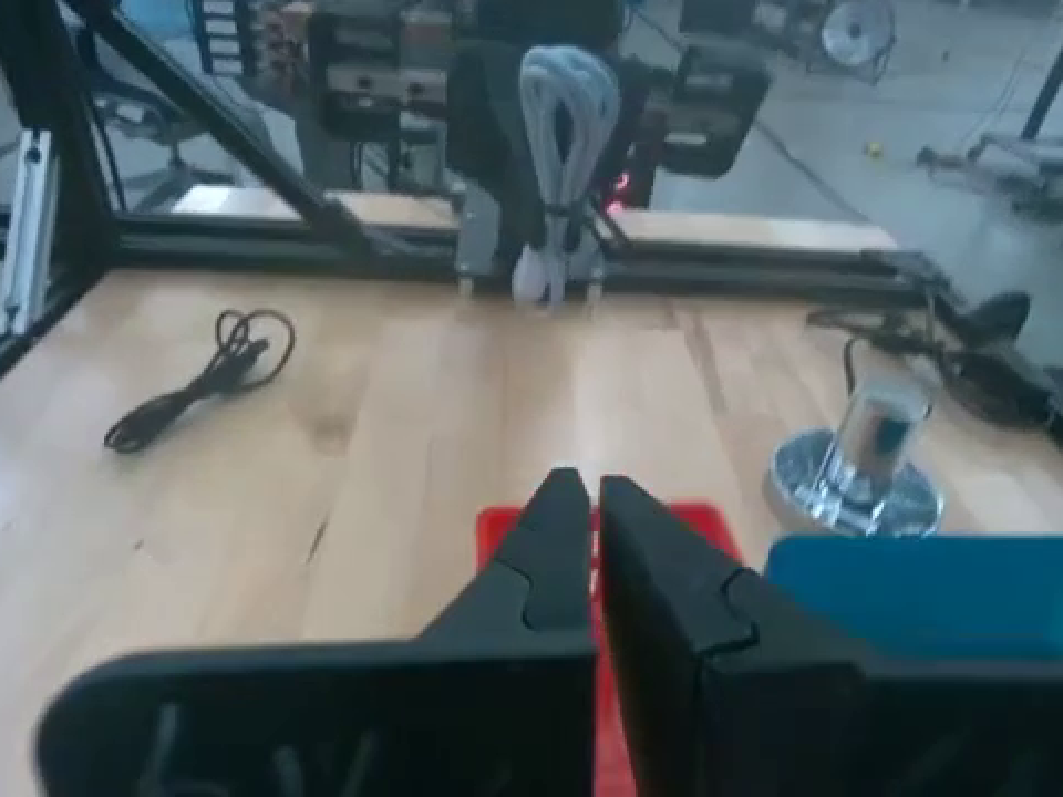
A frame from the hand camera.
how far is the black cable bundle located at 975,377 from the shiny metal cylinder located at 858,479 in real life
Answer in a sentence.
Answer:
That's roughly 20.0 centimetres.
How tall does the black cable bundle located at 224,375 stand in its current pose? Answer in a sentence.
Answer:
I'd say 3.9 centimetres.
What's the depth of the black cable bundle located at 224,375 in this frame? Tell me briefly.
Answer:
Somewhere near 45.6 centimetres.
